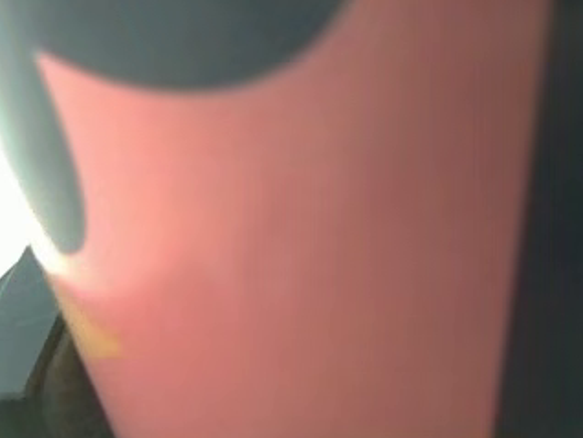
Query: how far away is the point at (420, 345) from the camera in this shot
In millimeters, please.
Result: ~61 millimeters
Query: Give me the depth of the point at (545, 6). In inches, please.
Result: ~1.7 inches
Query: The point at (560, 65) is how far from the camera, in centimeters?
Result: ~4.4 centimeters
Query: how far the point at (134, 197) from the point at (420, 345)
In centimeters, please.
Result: ~2.7 centimeters
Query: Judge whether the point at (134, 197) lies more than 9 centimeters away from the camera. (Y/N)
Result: N
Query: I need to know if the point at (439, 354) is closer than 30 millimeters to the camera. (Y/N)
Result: N
